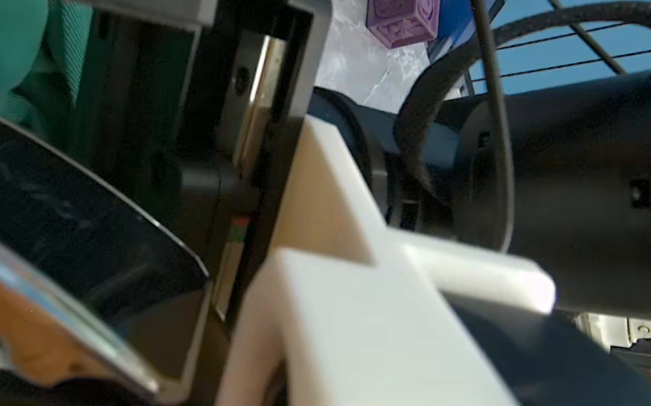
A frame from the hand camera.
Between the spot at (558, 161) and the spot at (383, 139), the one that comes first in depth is the spot at (558, 161).
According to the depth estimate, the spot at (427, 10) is 57.2 centimeters from the camera.
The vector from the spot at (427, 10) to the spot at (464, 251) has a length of 54.6 centimeters.
